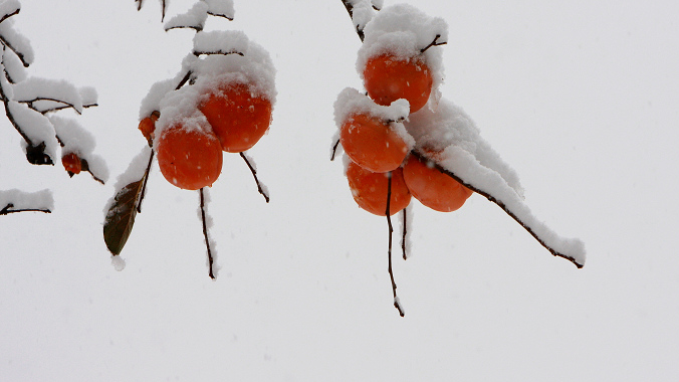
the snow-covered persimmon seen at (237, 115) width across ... 2.6 inches
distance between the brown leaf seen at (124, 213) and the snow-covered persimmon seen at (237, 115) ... 6.0 inches
